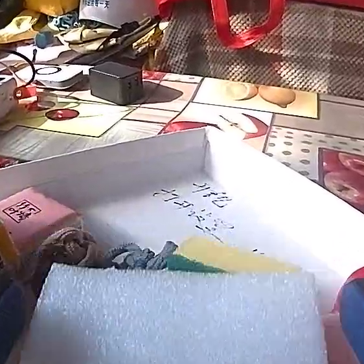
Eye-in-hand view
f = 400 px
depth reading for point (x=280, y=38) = 60.8 centimeters.
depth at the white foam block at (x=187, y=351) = 10.7 centimeters.
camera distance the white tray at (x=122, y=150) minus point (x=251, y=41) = -31.4 centimeters.
